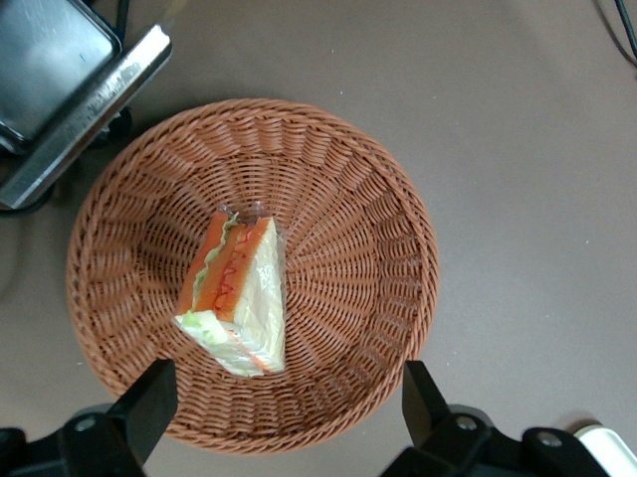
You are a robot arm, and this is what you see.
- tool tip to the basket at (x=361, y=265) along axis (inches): 7.6
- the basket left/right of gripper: right
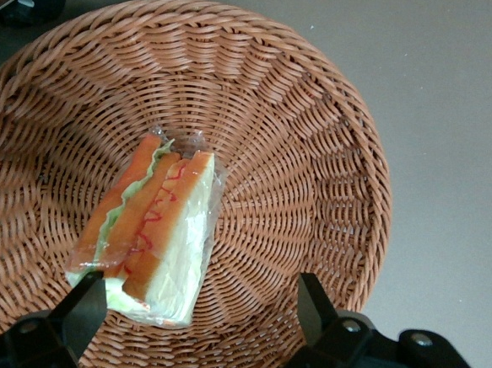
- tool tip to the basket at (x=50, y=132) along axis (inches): 2.9
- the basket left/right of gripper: left
